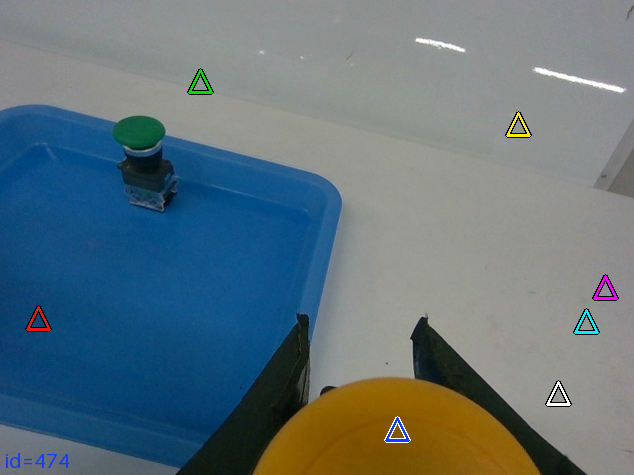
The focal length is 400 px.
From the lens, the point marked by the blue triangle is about 61 mm away.
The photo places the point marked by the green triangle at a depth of 519 mm.
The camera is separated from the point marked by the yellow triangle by 504 mm.
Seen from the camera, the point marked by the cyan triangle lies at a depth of 361 mm.
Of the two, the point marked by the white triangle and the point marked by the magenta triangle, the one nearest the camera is the point marked by the white triangle.
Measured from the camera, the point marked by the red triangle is 270 mm away.
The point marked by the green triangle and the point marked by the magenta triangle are 524 mm apart.
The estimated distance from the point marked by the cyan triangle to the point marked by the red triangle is 442 mm.
